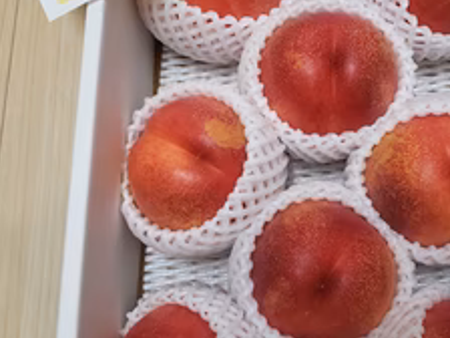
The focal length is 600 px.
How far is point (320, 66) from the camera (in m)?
0.30
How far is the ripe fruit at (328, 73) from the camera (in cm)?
33.4
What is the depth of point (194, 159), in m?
0.29
